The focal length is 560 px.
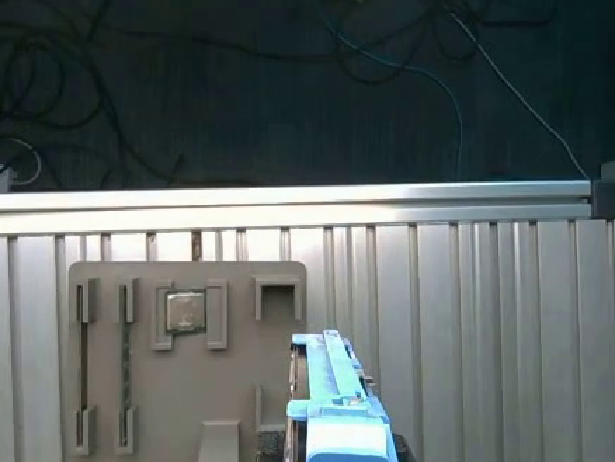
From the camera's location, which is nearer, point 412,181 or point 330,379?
point 330,379

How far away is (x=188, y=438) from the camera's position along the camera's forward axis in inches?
19.00

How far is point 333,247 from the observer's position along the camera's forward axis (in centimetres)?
51.4

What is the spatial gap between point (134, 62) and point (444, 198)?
1023mm

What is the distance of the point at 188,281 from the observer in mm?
485

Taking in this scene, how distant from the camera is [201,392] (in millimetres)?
484

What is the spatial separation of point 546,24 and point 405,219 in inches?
46.26

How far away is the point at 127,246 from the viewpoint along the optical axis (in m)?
0.493

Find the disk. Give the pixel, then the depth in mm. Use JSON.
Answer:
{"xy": [340, 444], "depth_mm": 112}

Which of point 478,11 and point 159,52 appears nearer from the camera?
point 159,52

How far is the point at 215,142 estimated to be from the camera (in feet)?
4.372

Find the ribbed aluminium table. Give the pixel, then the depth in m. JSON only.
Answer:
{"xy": [487, 346], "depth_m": 0.526}

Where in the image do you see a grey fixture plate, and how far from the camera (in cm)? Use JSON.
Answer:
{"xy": [186, 374], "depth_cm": 48.3}

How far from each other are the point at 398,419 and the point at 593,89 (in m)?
1.268

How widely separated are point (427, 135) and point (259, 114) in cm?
42.2

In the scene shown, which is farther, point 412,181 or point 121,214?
point 412,181

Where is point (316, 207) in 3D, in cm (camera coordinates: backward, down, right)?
(-51.4, -2.2, 0.8)

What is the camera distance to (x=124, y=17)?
131.2 cm

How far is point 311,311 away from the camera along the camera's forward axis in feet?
1.674

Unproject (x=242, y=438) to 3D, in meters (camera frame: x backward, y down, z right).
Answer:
(-0.486, 0.184, -0.058)
